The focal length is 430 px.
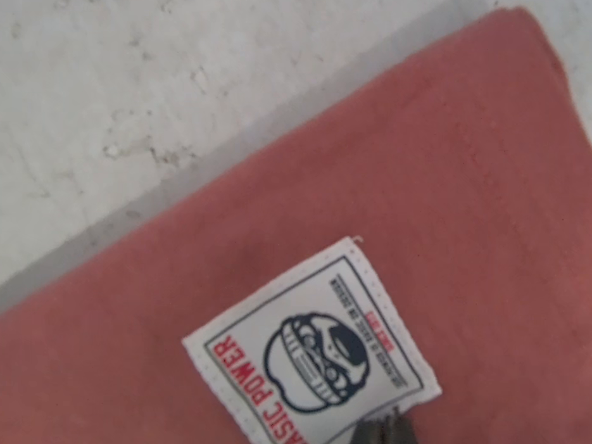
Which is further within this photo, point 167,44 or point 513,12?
point 167,44

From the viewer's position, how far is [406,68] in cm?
9.0

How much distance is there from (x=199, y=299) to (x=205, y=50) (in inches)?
2.11

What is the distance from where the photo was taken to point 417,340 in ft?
0.292

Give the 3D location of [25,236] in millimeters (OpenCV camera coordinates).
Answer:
(-60, 3, 113)

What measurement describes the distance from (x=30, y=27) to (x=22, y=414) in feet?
0.263

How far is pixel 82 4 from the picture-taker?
0.357 ft

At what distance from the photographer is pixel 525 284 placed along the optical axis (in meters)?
0.085

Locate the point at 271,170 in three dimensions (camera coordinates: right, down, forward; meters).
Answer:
(-0.004, -0.011, 0.097)

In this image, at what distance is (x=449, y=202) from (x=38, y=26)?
0.102 meters

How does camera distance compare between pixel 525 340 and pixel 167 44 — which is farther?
pixel 167 44

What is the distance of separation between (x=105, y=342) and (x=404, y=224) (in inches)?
2.70

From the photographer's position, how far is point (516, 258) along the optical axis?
0.279ft

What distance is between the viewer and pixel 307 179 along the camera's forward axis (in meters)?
0.095

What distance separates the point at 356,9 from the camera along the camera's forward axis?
99 millimetres

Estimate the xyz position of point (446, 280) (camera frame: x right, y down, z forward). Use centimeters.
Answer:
(3.3, 1.2, 8.8)

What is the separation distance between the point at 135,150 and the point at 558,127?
97 mm

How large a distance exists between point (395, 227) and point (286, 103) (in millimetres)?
38

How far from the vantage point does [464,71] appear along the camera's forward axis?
8.7cm

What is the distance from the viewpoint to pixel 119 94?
0.108 m
